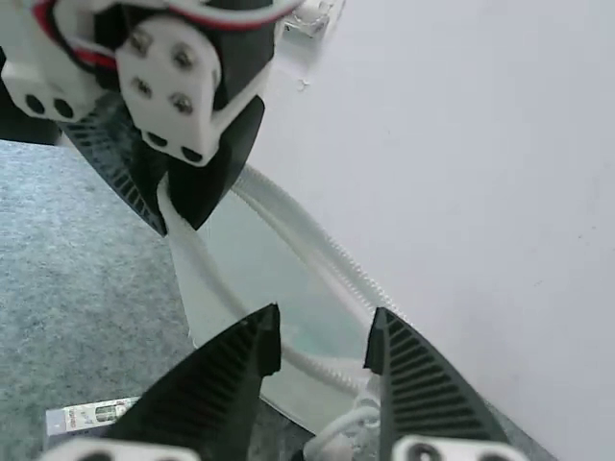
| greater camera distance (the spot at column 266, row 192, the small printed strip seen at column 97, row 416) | The small printed strip seen at column 97, row 416. |
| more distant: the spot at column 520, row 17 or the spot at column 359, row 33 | The spot at column 359, row 33. |
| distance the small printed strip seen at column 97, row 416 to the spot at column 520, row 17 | 47cm. |
